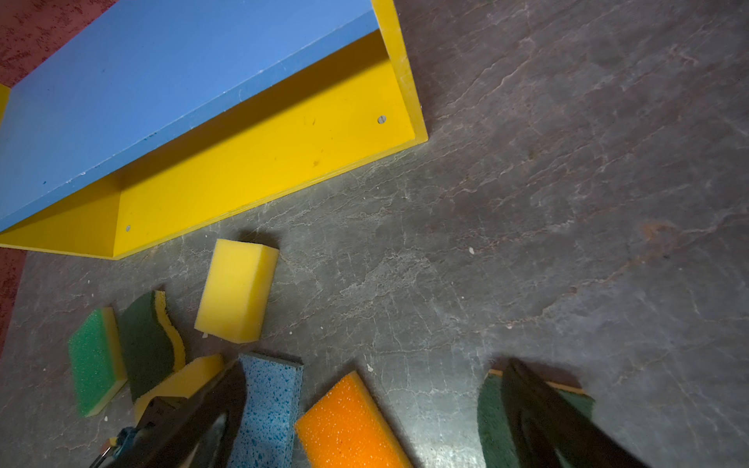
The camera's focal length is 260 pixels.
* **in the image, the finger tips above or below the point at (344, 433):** Above
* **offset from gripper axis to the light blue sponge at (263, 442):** Left: 10 cm / down: 20 cm
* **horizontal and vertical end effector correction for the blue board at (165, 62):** Left: 17 cm / up: 11 cm
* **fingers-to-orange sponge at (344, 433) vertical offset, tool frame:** Down: 16 cm
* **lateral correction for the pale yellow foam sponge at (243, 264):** Left
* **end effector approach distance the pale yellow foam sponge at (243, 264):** 18 cm
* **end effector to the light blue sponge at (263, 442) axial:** 8 cm
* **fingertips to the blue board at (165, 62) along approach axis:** 19 cm
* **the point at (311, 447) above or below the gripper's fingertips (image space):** Below
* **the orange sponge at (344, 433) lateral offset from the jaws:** Left: 2 cm
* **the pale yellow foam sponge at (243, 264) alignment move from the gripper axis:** Left: 14 cm / down: 7 cm
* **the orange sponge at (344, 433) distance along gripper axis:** 7 cm
